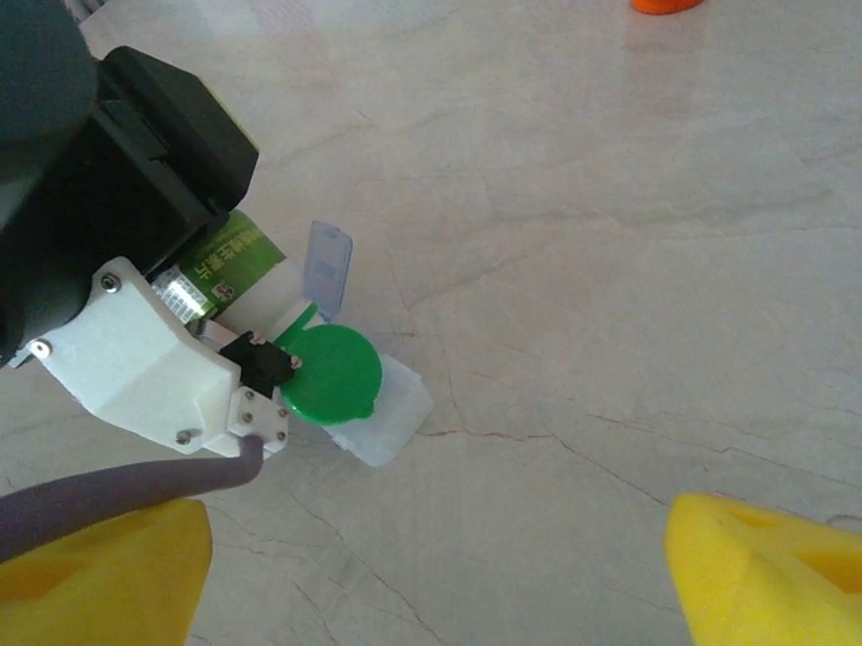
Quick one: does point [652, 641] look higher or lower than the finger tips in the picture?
Lower

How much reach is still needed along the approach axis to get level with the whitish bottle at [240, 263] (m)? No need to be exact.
Around 0.11 m

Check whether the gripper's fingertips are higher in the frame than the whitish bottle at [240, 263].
No

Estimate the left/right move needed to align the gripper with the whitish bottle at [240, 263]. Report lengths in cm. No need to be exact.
Left by 7 cm

